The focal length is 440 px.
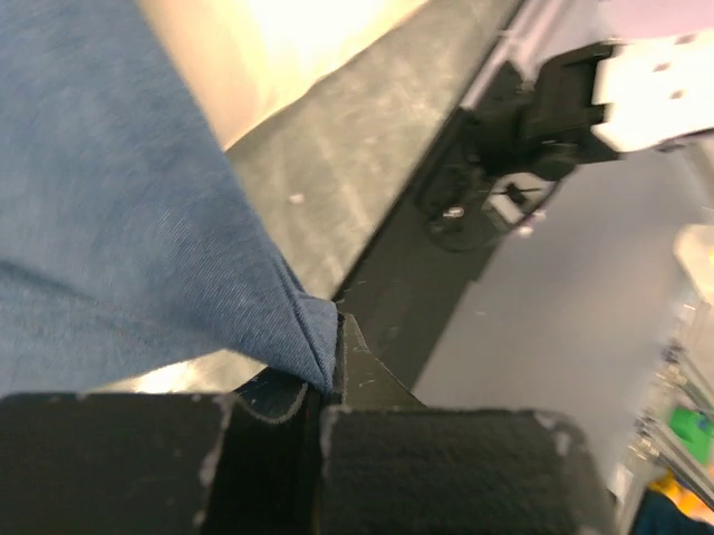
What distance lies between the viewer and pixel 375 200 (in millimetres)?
395

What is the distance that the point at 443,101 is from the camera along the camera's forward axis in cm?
43.0

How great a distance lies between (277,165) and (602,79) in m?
0.245

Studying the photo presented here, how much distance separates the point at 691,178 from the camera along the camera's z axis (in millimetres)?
674

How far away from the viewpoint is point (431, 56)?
0.421 m

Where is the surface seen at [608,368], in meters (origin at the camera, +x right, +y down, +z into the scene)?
(0.340, 0.132, 0.581)

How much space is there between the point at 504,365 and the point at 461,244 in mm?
149

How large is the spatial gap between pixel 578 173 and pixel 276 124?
1.273 feet

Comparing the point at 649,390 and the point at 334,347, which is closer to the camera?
the point at 334,347

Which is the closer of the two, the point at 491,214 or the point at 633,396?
the point at 491,214

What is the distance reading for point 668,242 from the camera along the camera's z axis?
0.647 meters

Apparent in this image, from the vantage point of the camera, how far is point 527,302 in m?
0.497

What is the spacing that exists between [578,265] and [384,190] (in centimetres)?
29.7

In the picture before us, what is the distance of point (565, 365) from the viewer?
53.5 cm

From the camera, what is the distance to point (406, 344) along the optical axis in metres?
0.411

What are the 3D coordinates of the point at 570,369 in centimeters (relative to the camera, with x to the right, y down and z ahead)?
(26.8, 12.4, 54.0)

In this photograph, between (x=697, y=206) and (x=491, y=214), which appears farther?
(x=697, y=206)
